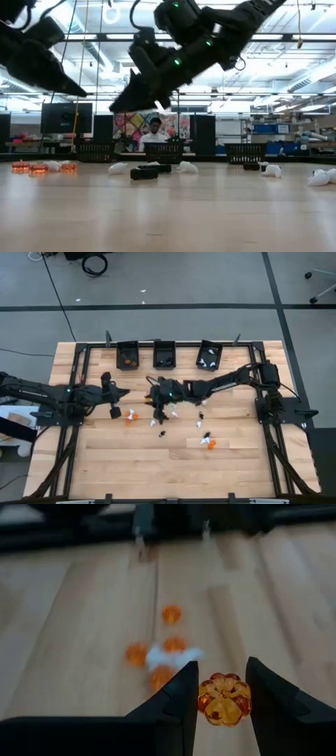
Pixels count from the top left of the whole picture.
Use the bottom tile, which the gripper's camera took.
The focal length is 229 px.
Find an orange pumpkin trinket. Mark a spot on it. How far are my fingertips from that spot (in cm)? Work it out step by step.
Where the fingertips would meet: at (220, 670), depth ~ 10.9 cm
Orange pumpkin trinket: at (224, 698), depth ~ 8.9 cm
Ahead = object depth - fingertip depth = 8.9 - 10.9 = -2.0 cm
Right of the fingertips ~ 0.0 cm
Down from the fingertips ~ 0.8 cm
Total distance = sqrt(ahead**2 + right**2 + down**2) = sqrt((-2.0)**2 + 0.0**2 + 0.8**2) = 2.2 cm
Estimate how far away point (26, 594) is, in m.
0.308
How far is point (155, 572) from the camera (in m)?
0.324
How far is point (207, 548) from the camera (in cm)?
35.4
